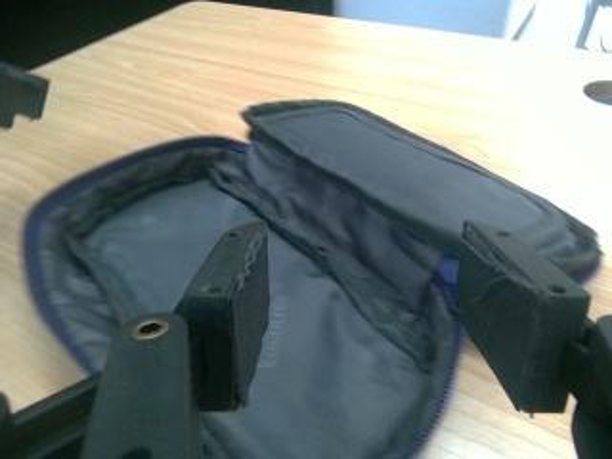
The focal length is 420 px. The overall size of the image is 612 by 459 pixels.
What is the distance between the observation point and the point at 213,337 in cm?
7.7

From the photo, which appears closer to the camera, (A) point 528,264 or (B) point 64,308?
(A) point 528,264

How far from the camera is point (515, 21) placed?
164.9 centimetres

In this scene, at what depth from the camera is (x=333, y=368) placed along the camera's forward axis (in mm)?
176

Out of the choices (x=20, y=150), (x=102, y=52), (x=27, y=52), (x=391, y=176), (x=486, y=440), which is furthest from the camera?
(x=27, y=52)

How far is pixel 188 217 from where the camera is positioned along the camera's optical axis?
0.828ft

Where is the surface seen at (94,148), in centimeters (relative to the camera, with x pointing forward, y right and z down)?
(33.8, -16.7, -6.5)

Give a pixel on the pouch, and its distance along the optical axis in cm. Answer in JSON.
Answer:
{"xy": [326, 314], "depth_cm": 19.6}

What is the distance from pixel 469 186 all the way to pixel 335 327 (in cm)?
10.4

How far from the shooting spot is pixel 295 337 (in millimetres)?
188

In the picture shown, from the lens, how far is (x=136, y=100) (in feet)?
1.29

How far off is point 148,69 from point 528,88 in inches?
14.71

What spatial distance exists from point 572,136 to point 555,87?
0.264 ft

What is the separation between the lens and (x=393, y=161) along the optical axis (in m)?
0.24

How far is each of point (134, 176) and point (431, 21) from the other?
5.668 feet

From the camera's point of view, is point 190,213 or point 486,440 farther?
point 190,213

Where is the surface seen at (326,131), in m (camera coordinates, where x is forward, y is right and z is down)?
(0.274, 0.014, -0.065)

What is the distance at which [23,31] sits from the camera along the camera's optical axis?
0.56 metres
